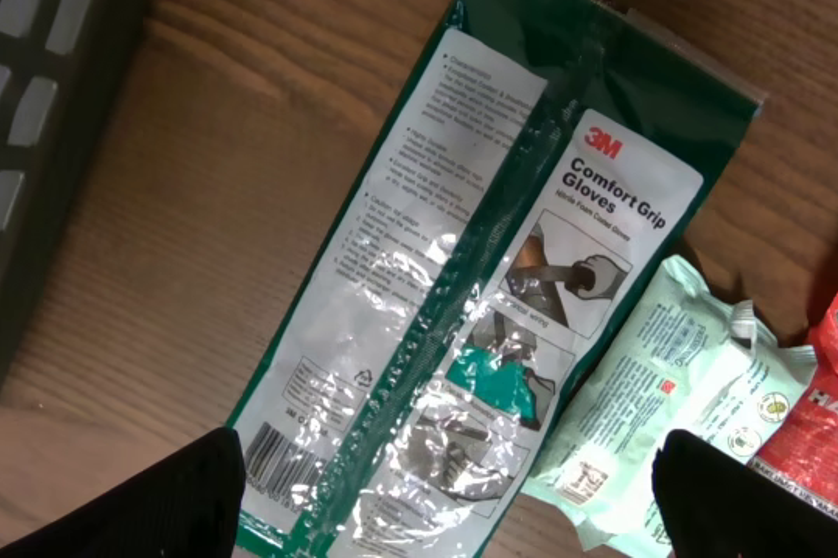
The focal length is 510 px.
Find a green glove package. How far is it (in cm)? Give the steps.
Position in the image: (560, 137)
Endpoints: (336, 223), (582, 372)
Span in pixels = √((582 − 336)² + (372 − 223)²) = 288 px
True span ≈ 12.8 cm
Depth = focal length × true span / span in pixels = 510 × 12.8 / 288 = 22.7 cm
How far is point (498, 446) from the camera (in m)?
0.227
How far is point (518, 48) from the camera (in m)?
0.214
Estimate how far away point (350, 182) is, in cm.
23.3
